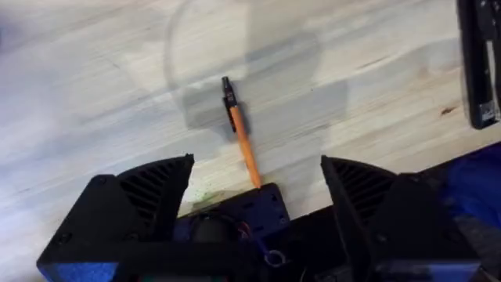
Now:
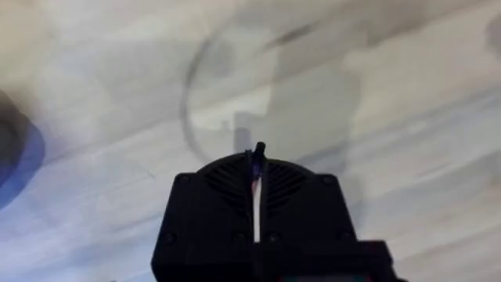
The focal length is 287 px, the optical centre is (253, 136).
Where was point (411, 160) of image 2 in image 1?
[355, 52]
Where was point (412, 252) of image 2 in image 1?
[354, 137]
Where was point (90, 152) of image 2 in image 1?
[50, 40]
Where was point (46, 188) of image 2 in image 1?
[6, 79]
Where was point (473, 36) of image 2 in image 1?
out of view
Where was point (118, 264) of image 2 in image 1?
[90, 155]
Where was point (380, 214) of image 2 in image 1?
[328, 103]
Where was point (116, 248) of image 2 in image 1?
[86, 140]
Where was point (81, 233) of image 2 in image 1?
[49, 125]
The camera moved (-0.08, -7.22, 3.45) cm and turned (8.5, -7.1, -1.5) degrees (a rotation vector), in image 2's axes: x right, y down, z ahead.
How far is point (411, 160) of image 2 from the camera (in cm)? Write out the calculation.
Same point in image 1: (355, 52)
Lens distortion: small
Without the rotation = (355, 52) rotated by (-8.5, 7.1, 1.5) degrees = (395, 97)
Shift in y = 97 - 160 = -63 px
Pixels from centre = 97 - 136 = -39 px
Depth = (focal length * move down - pixels from centre * move ahead) / shift = (287 * (-7.22) - (-39) * 3.45) / (-63) = (-2072.14 - (-134.55)) / (-63) = -1937.59 / (-63) = 30.8 cm
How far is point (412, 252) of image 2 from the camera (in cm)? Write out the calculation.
Same point in image 1: (354, 137)
Lens distortion: small
Without the rotation = (354, 137) rotated by (-8.5, 7.1, 1.5) degrees = (397, 185)
Shift in y = 185 - 252 = -67 px
Pixels from centre = 185 - 136 = 49 px
Depth = (focal length * move down - pixels from centre * move ahead) / shift = (287 * (-7.22) - 49 * 3.45) / (-67) = (-2072.14 - 169.05) / (-67) = -2241.19 / (-67) = 33.5 cm
